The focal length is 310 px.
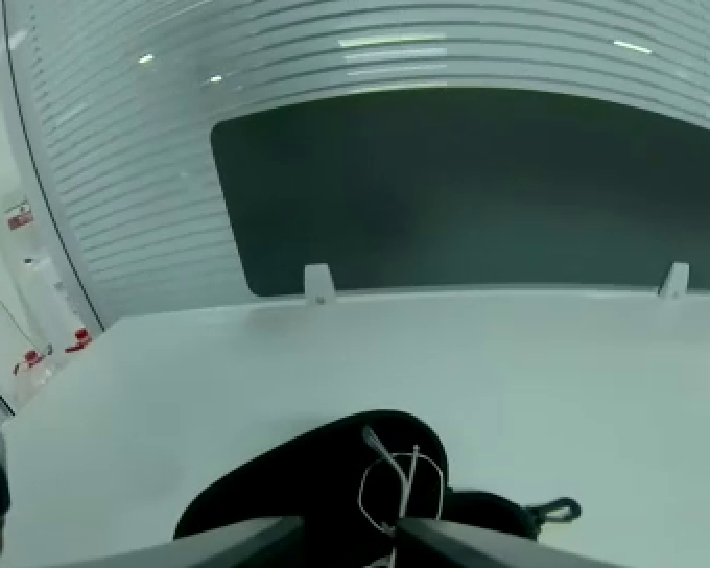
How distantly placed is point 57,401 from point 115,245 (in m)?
0.259

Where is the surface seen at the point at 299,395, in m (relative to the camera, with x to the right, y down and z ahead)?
(-0.048, 0.094, 0.254)

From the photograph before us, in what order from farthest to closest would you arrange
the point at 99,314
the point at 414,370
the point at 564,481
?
the point at 99,314 > the point at 414,370 > the point at 564,481

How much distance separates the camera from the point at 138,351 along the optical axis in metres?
0.364

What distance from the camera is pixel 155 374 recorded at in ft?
1.011

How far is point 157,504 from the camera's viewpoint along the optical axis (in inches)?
6.25

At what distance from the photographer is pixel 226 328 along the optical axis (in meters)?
0.384

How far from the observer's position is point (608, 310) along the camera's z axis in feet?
1.086

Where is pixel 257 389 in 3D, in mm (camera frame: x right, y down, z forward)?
(-89, 93, 266)

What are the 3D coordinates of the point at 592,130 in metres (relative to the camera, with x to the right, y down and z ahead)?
(0.257, -0.183, 0.305)

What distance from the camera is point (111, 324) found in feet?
1.645

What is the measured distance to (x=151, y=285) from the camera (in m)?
0.461

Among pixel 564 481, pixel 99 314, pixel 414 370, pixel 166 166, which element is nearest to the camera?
pixel 564 481

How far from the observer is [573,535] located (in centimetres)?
11.7

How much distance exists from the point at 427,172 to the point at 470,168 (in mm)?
48

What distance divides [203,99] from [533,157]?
0.386m

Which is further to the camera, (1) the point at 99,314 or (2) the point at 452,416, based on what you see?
(1) the point at 99,314

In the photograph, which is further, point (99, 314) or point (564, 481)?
point (99, 314)

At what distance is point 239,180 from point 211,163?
58mm

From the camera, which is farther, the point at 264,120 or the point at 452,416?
the point at 264,120

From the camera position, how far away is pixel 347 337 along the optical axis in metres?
0.331

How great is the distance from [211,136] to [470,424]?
0.406 metres

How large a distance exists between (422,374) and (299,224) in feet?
0.757
